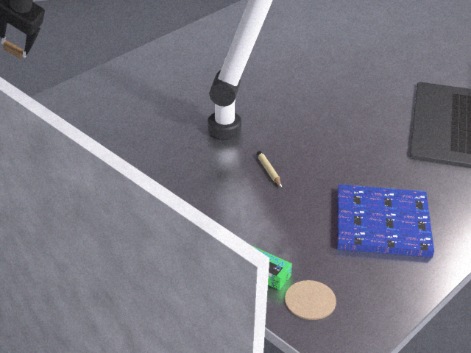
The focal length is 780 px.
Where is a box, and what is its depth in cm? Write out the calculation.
Pixel: (384, 220)
Opposite edges: (337, 217), (430, 224)
Size in pixels = sqrt((430 - 337)^2 + (224 - 217)^2) = 93 px
Physical size: about 19.9 cm
Depth = focal length * physical size / size in pixels = 780 * 19.9 / 93 = 166.9 cm
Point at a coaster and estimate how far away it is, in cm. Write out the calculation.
Pixel: (310, 300)
Opposite edges: (285, 300), (335, 300)
Size in pixels = 335 - 285 = 50 px
Physical size: about 10.0 cm
Depth = focal length * physical size / size in pixels = 780 * 10.0 / 50 = 156.0 cm
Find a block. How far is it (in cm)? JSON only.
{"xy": [12, 49], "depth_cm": 192.4}
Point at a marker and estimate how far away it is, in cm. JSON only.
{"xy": [268, 168], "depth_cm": 183.0}
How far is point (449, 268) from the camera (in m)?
1.606
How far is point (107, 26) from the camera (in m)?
4.108
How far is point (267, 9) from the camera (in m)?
1.730
